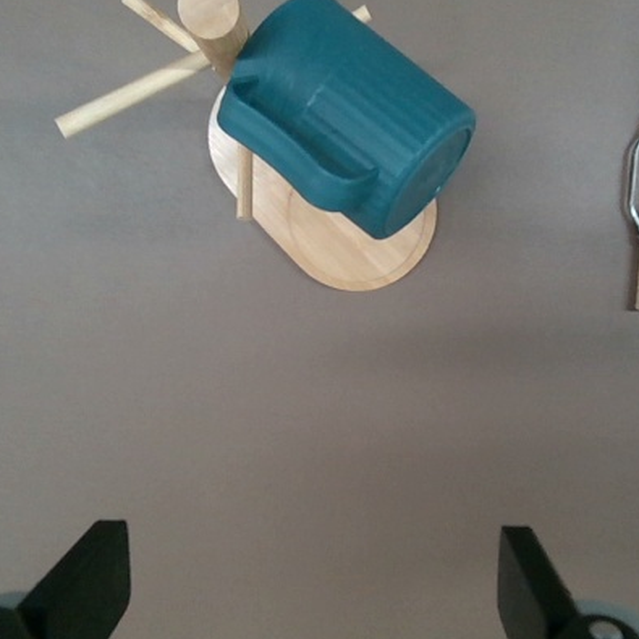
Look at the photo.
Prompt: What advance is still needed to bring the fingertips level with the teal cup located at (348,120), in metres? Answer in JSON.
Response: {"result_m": 0.117}

